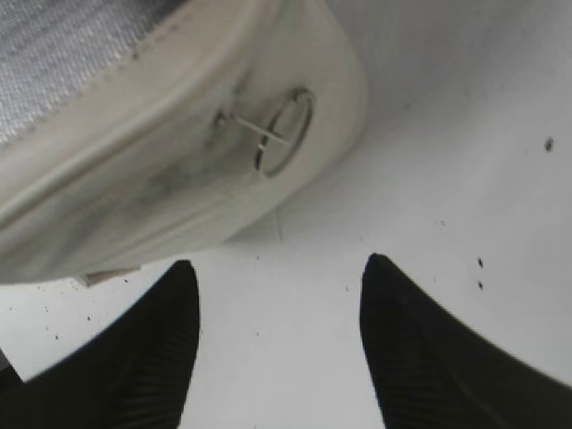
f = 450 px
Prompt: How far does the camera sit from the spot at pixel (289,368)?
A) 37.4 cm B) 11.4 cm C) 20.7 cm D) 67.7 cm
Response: C

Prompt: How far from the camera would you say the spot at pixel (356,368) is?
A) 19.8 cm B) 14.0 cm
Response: A

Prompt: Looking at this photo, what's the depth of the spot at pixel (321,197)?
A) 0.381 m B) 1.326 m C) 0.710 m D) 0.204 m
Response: D

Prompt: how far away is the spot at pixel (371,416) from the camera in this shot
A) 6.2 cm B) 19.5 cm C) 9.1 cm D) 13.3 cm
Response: B

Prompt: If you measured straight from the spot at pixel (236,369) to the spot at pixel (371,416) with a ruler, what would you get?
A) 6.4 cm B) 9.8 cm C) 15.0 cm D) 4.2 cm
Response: A

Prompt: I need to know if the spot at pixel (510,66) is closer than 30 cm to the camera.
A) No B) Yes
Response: B

